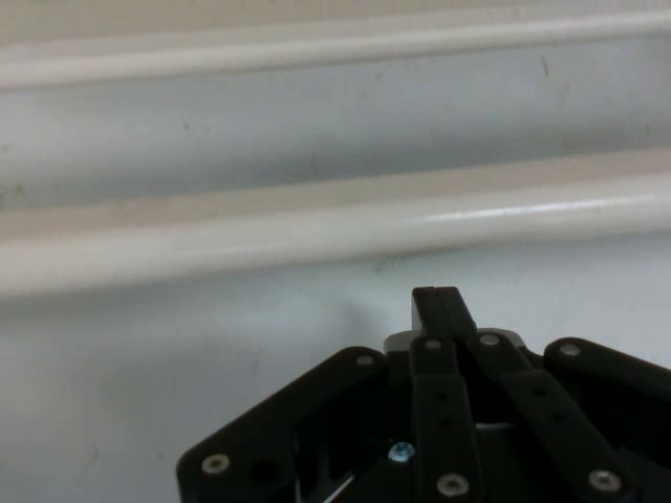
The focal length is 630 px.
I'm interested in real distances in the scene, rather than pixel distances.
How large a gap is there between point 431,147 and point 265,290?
0.089 m

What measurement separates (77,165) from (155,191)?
0.034m

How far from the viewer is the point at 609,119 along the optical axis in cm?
26.0

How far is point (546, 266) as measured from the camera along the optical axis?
24.1 centimetres

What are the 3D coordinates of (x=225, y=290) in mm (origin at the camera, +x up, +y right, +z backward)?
(-15, -42, -241)

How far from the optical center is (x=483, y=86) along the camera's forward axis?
0.863ft

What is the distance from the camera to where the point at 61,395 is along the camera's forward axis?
232 millimetres

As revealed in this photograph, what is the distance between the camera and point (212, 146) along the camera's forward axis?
26.1 cm

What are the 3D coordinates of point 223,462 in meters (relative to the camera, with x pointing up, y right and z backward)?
(-0.036, -0.019, -0.108)

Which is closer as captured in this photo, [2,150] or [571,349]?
[571,349]

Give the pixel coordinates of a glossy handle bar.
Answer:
[336, 224]

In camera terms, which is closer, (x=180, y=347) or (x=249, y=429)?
(x=249, y=429)

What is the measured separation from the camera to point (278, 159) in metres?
0.260

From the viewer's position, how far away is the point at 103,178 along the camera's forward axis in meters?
0.260

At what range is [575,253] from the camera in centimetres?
24.2

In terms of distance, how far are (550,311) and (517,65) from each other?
0.338 feet

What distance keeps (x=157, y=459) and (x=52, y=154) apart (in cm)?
13.0
